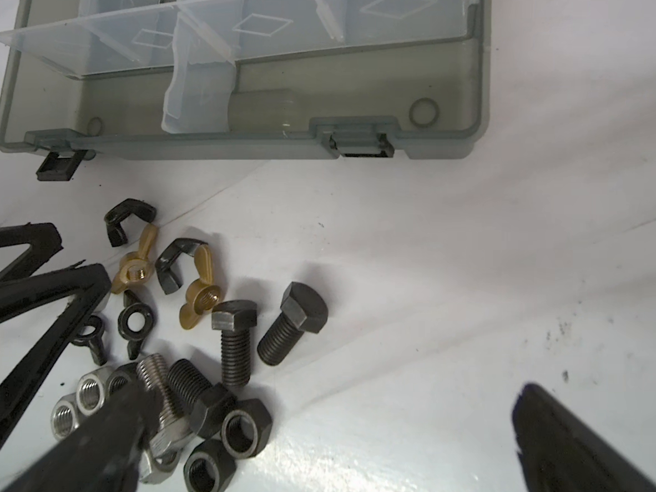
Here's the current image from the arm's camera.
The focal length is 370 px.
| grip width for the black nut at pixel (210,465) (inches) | 1.1 |
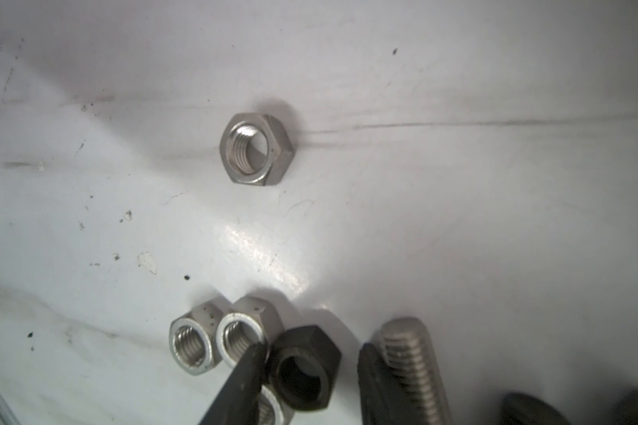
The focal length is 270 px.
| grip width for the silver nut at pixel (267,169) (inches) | 1.1 |
